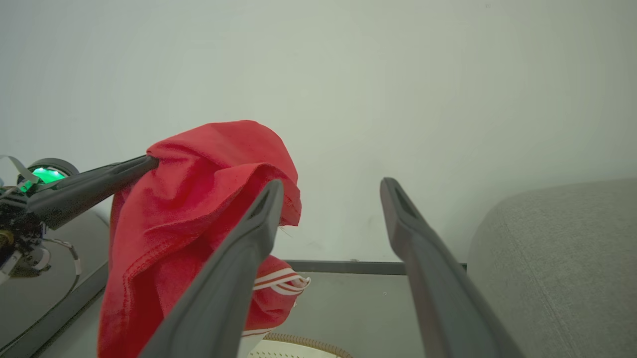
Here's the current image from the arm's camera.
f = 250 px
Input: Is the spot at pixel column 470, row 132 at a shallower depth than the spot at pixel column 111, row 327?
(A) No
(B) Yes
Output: A
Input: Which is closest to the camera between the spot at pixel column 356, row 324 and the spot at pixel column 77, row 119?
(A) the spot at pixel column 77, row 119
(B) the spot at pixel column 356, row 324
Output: B
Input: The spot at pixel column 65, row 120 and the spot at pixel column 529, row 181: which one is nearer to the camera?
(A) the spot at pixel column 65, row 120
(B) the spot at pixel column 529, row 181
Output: B
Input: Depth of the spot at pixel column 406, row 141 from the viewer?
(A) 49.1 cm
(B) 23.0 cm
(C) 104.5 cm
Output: A
